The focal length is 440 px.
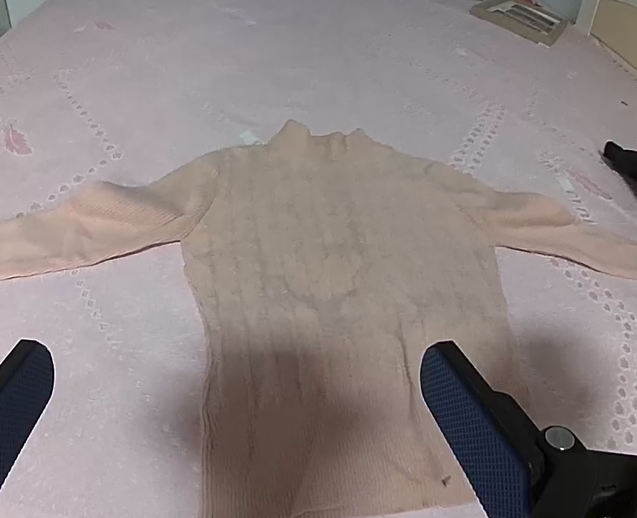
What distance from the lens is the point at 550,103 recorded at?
35.51 inches

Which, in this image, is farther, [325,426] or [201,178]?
[201,178]

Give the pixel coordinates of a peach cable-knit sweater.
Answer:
(339, 295)

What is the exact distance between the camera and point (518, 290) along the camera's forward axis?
1.648 feet

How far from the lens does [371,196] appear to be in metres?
0.578

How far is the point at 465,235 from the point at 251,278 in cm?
28.3

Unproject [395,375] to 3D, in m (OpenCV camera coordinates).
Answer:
(0.075, 0.109, 0.401)

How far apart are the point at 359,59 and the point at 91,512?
92.0 centimetres

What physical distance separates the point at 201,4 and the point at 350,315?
3.418 ft

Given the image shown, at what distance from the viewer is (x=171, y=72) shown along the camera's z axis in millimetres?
749

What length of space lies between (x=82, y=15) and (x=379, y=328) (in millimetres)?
1162

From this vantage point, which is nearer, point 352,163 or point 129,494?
point 129,494

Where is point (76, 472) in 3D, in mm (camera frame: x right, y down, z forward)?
(-188, 183, 292)

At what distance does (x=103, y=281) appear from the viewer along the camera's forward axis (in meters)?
0.424

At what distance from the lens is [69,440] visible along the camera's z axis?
0.308 m

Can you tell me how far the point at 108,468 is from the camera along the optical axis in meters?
0.302

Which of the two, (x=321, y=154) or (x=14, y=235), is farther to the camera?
(x=321, y=154)

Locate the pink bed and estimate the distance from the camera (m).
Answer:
(174,66), 0.770 m

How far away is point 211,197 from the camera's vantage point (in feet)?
1.742
